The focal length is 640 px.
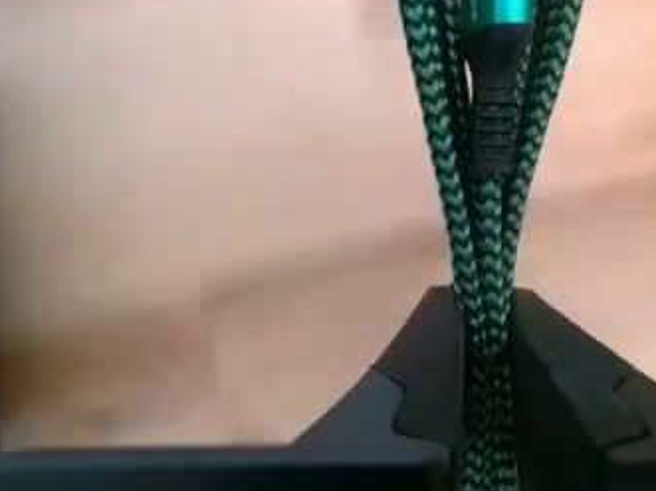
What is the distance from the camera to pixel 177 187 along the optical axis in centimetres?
18.2

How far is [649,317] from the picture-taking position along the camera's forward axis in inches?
6.57

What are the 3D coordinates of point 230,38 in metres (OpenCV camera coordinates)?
(-0.027, -0.059, 0.184)

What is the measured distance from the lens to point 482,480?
0.09 metres

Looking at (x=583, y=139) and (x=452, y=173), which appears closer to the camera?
(x=452, y=173)

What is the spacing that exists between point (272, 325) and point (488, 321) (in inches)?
3.79

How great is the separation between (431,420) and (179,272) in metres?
0.13

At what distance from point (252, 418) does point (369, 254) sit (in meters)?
0.05

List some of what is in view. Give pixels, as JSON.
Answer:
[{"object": "coiled green braided USB cable", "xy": [480, 86]}]

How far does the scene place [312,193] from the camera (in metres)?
0.18

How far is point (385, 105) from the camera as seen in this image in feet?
0.59

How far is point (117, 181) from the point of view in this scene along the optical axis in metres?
0.18

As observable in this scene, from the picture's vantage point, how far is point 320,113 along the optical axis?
0.18m

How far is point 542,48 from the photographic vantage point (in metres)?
0.09

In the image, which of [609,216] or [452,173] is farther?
[609,216]

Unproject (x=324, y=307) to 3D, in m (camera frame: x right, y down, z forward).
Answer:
(0.000, 0.017, 0.176)

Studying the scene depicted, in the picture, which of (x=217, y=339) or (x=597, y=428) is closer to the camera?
(x=597, y=428)

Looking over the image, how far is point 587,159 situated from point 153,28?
0.419 ft
